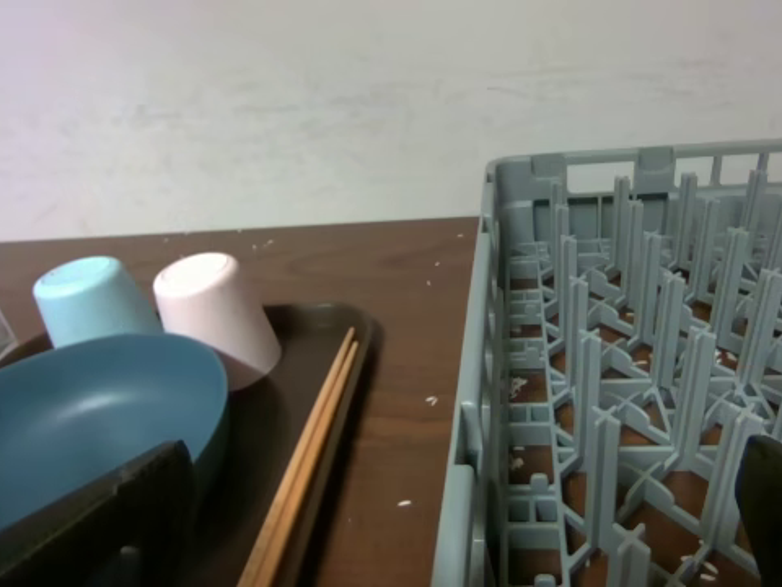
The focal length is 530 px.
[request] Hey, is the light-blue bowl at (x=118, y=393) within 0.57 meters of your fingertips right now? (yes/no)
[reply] yes
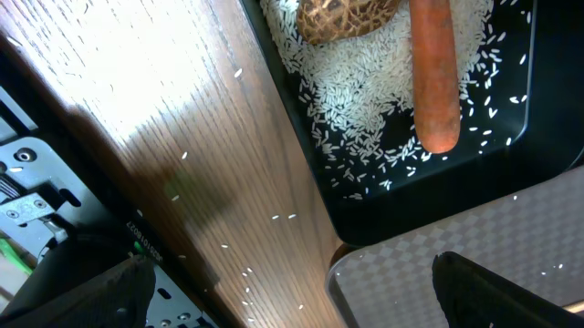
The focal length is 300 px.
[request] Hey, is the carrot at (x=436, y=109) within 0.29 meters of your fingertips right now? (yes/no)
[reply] yes
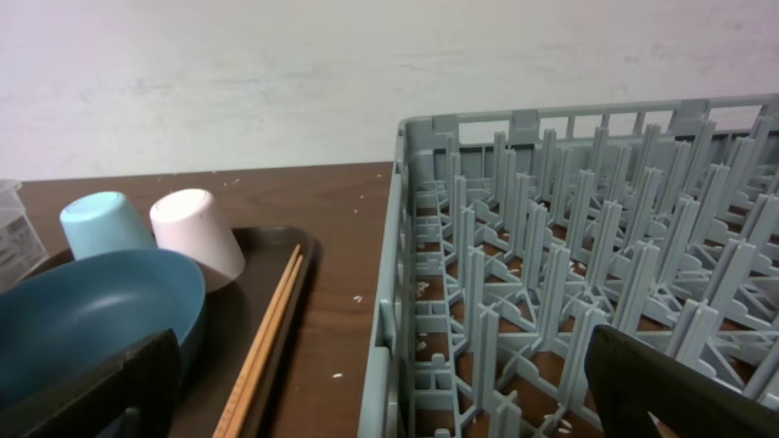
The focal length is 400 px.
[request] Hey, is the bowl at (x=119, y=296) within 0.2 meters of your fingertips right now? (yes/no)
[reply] no
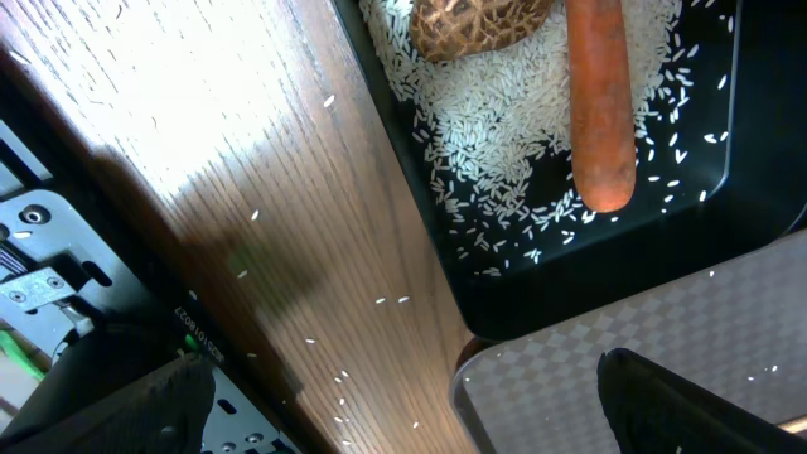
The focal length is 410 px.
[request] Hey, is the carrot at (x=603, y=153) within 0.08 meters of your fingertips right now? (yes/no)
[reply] no
